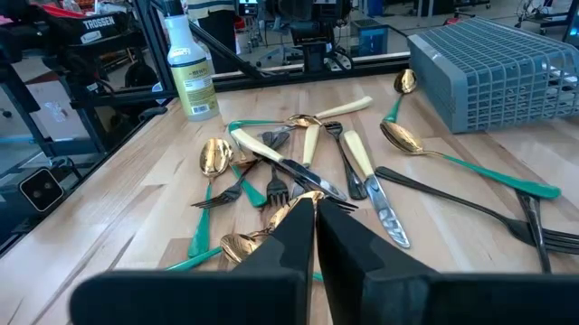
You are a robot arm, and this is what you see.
If a depth cutoff kept only the closer of the dark fork at (562,242) and the cream-handled knife at (312,131), would the dark fork at (562,242) be cut out? -> No.
If a crop box centered on the dark fork at (562,242) were slid until it was centered on the cream-handled knife at (312,131), would it slide left or right? -> Left.
From the viewpoint of someone facing the lens, which side is the cream-handled knife at (312,131) on when compared to the dark fork at (562,242), left or right? -> Right.
Would the lens need a longer focus distance for the dark fork at (562,242) than for the cream-handled knife at (312,131)? -> No.
